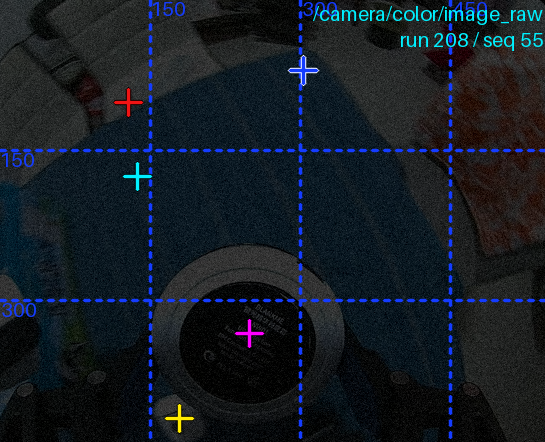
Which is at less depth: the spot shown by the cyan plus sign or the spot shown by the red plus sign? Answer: spot shown by the cyan plus sign
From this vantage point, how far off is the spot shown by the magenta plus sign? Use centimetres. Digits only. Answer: 8.6
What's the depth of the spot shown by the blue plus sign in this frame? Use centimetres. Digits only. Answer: 31.6
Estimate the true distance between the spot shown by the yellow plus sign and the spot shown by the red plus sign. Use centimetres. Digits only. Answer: 87.2
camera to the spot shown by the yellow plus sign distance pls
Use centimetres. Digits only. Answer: 19.7
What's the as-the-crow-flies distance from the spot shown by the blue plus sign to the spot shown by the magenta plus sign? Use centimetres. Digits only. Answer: 33.7
